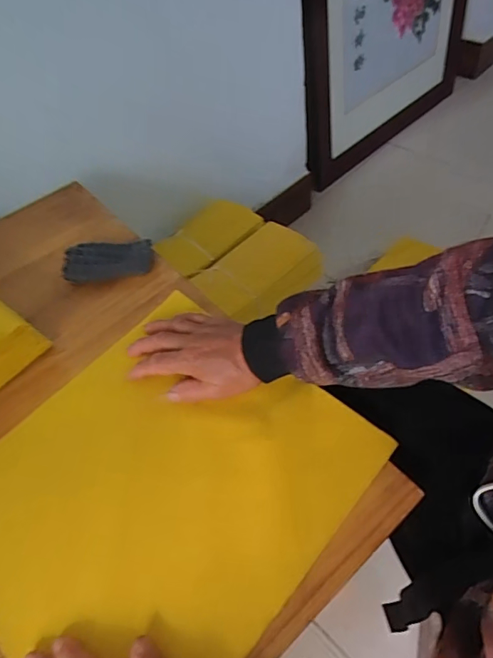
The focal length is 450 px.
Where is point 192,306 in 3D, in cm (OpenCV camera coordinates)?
(-6.1, -2.5, 52.2)

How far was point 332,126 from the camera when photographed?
1.259m

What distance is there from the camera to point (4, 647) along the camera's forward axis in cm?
35.1

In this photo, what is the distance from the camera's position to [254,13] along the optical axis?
0.809 meters

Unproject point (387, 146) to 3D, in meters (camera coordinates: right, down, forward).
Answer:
(0.462, -0.598, 1.462)

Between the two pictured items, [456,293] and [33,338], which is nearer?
[456,293]

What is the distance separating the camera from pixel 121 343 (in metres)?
0.509

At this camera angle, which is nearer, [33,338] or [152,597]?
[152,597]

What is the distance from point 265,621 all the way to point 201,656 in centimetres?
5.1

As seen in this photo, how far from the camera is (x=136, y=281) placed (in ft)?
1.858

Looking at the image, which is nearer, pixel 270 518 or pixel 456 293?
pixel 456 293

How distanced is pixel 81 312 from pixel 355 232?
116.0 centimetres

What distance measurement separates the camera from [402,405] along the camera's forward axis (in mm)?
429

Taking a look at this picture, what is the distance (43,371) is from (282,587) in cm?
32.9

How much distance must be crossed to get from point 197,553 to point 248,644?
0.240 feet

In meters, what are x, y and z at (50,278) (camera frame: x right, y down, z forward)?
(-0.250, -0.065, 0.590)

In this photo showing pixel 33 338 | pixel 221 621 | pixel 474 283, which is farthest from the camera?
pixel 33 338

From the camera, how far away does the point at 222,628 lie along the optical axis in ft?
1.114

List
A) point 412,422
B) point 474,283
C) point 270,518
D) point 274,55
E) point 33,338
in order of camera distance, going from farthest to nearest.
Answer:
point 274,55, point 33,338, point 412,422, point 270,518, point 474,283

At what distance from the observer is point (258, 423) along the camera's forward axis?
0.426 m

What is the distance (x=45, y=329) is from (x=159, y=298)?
0.432 feet

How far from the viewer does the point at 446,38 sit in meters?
1.448

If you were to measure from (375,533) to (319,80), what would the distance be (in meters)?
1.058
